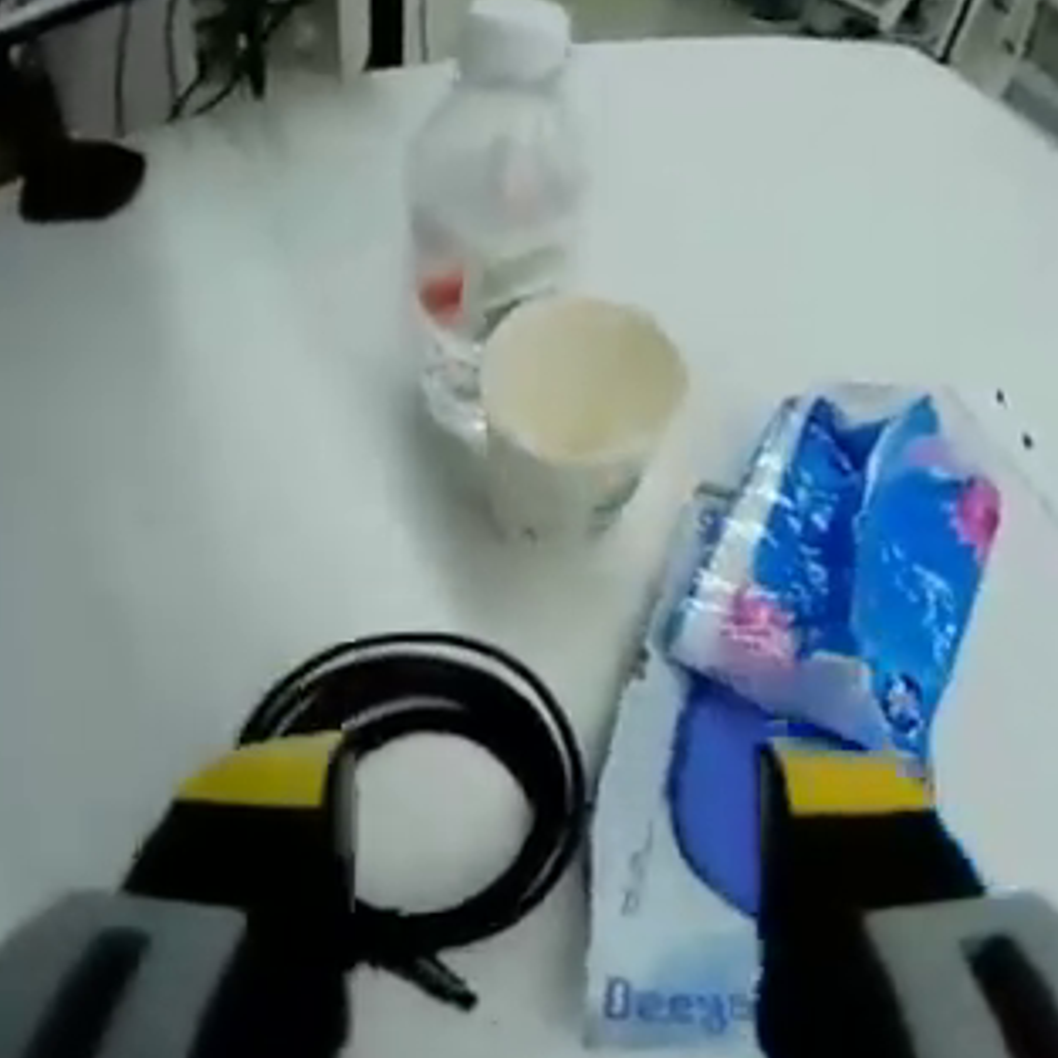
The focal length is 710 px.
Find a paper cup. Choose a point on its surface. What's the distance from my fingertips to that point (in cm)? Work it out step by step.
Where the fingertips would meet: pixel (608, 724), depth ≈ 12.8 cm
Paper cup: pixel (579, 376), depth ≈ 24.3 cm
Ahead = object depth − fingertip depth = 24.3 − 12.8 = 11.5 cm
Right of the fingertips ≈ -0.1 cm
Down from the fingertips ≈ -7.6 cm
Total distance = √(ahead² + right² + down²) = √(11.5² + (-0.1)² + (-7.6)²) = 13.8 cm
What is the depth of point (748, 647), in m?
0.226
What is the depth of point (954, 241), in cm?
47.5
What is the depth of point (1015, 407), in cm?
36.8
